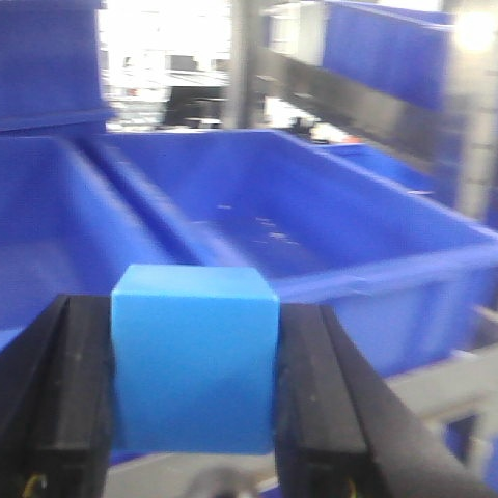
The blue block at [196, 327] is roughly 32 mm across.
The range from the camera to the bin at [334, 236] is 738 mm.
The distance between the lens and the blue block at [196, 327] is 102 mm.
